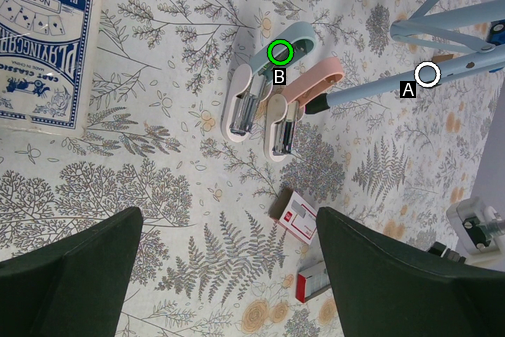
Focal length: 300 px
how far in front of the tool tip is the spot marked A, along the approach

6.0 inches.

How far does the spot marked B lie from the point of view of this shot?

9.1 inches.

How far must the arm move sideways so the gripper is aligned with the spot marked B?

1.4 inches right.

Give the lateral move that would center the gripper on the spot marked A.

6.7 inches right.

